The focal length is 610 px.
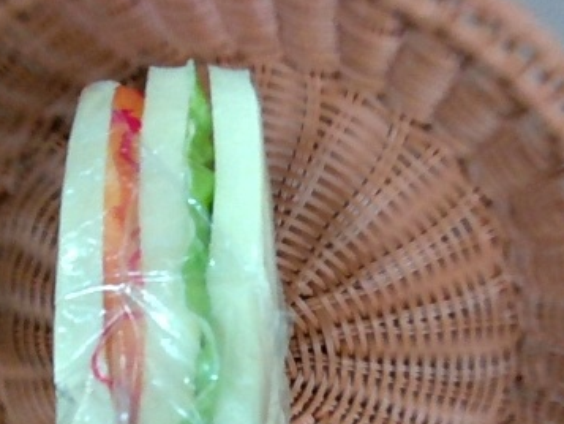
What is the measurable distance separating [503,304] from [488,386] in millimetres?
33

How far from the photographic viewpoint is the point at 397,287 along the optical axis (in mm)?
230

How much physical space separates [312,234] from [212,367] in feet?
0.383

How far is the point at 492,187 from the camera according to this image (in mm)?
215

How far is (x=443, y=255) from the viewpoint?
22.6 cm

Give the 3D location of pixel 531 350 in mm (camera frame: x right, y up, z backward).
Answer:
(91, -51, -222)

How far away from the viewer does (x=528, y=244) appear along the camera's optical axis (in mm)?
214

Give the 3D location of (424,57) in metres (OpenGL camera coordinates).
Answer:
(0.044, 0.048, -0.197)

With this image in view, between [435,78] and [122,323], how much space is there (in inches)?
5.19

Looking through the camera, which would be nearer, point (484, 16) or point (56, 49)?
point (484, 16)

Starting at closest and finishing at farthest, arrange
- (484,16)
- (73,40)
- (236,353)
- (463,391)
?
(236,353) → (484,16) → (73,40) → (463,391)

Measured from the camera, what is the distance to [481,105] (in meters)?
0.198

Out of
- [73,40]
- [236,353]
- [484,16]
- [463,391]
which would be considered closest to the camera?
[236,353]

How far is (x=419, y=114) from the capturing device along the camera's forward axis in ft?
0.706

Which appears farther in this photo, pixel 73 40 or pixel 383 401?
pixel 383 401

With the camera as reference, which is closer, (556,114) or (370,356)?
(556,114)

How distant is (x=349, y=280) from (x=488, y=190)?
0.059 meters

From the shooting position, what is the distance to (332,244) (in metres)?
0.231

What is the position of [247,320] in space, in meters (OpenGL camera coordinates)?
(-0.007, -0.022, -0.124)

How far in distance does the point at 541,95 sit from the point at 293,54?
0.270ft

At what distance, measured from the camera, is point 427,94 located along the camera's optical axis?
20.7cm

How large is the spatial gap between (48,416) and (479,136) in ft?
0.650

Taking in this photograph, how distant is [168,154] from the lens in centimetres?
13.2
